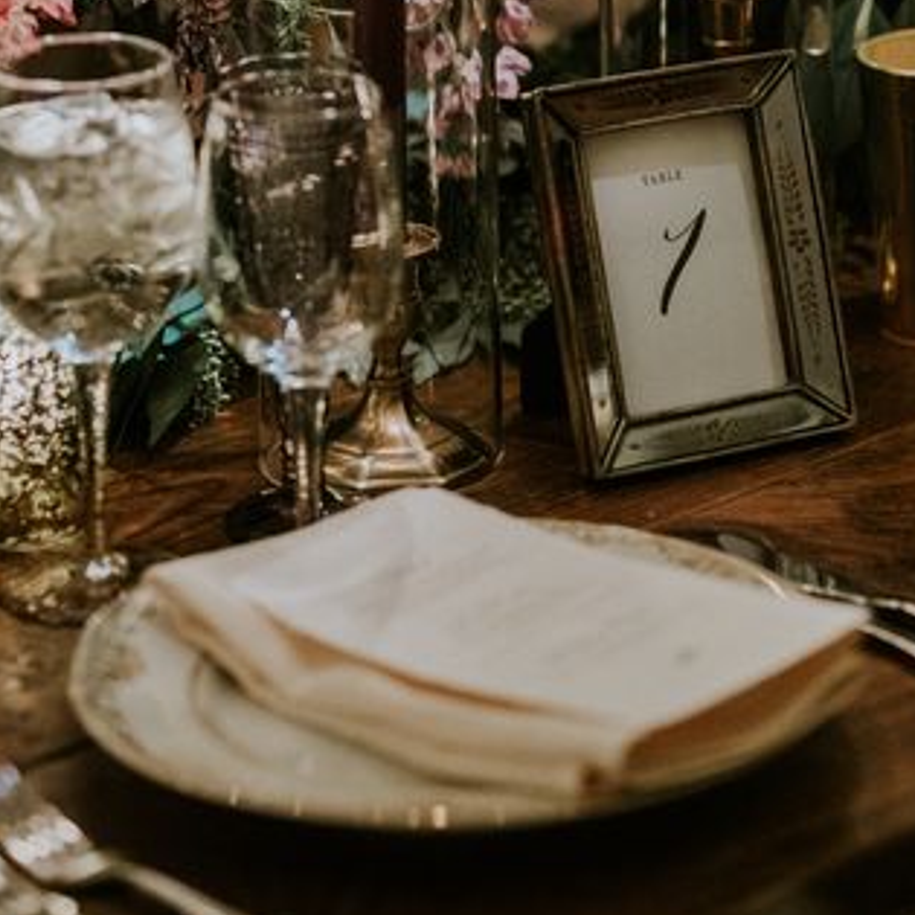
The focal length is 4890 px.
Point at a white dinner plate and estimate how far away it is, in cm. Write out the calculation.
Position in the image: (335, 774)
Edges: (85, 727), (846, 698)
Size in the image = sqrt((846 - 85)^2 + (727 - 698)^2) = 762 px
Physical size ≈ 24.4 cm
Depth = focal length * physical size / size in the image = 4890 * 24.4 / 762 = 156.6 cm
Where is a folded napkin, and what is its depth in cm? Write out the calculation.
Position in the image: (503, 646)
Edges: (161, 599), (840, 681)
Size in the image = sqrt((840 - 161)^2 + (681 - 599)^2) = 684 px
Physical size ≈ 22.2 cm
Depth = focal length * physical size / size in the image = 4890 * 22.2 / 684 = 158.7 cm
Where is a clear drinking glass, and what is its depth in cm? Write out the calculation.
Position in the image: (82, 242)
Edges: (76, 620), (88, 33)
Size in the image = sqrt((88 - 76)^2 + (620 - 33)^2) = 587 px
Physical size ≈ 19.8 cm
Depth = focal length * physical size / size in the image = 4890 * 19.8 / 587 = 164.9 cm
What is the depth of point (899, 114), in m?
1.948
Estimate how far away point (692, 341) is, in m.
1.834
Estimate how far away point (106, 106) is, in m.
1.652
